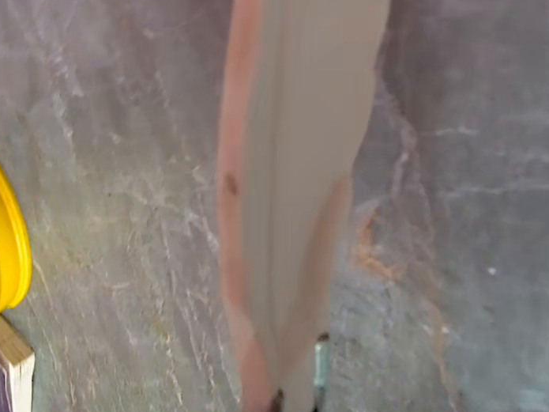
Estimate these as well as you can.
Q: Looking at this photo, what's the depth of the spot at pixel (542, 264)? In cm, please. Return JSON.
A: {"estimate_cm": 12}
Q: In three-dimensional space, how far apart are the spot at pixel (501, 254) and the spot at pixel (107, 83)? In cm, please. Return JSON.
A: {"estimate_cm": 13}
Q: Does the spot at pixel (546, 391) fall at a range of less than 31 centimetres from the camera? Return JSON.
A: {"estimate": true}
